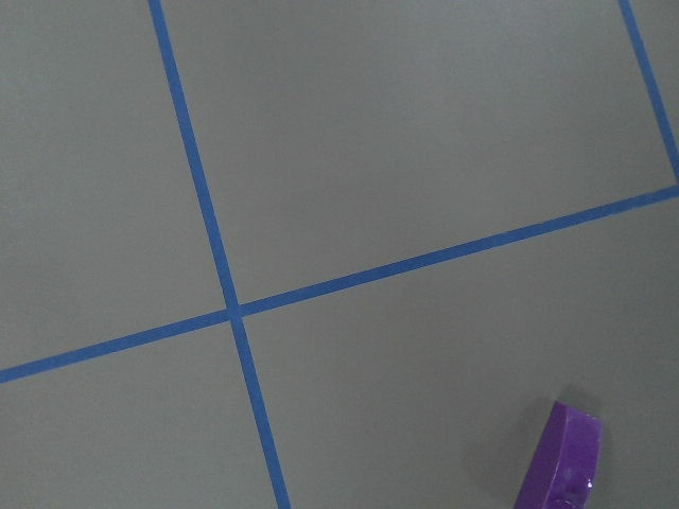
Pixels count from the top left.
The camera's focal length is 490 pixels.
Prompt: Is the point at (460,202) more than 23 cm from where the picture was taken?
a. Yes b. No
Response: a.

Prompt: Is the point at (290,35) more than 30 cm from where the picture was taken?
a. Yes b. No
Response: a.

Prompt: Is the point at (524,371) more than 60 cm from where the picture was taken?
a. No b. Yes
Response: a.

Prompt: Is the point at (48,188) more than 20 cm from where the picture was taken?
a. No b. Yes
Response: b.

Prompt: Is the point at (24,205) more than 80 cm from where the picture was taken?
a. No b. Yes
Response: a.

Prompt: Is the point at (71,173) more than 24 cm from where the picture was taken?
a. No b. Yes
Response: b.

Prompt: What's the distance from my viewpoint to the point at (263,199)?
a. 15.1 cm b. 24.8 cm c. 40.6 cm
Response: c.

